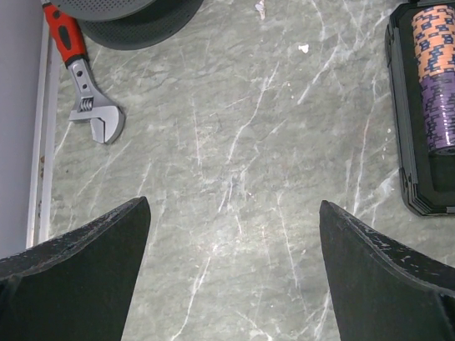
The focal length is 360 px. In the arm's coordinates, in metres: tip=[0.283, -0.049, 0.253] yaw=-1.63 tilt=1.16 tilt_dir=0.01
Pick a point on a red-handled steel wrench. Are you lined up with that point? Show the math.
Red-handled steel wrench: pixel (94, 109)
Where the gripper would land if it went straight down: (278, 241)
Error right in the image ≈ -0.220 m
Error up in the image ≈ 0.155 m
Image right, in the arm's axes = (cos(yaw), sin(yaw)) = (cos(-1.63), sin(-1.63)) = (-0.059, -0.998)
Image up, in the arm's axes = (-sin(yaw), cos(yaw)) = (0.998, -0.059)
Move = error right × image right + error up × image up = -0.220 × (-0.059, -0.998) + 0.155 × (0.998, -0.059) = (0.168, 0.210) m
Goal = tip + move = (0.283, -0.049) + (0.168, 0.210) = (0.451, 0.161) m
Distance to move = √(0.168² + 0.210²) = 0.269 m
Lined up (within 0.02 m)? 0.269 ≥ 0.02, so no
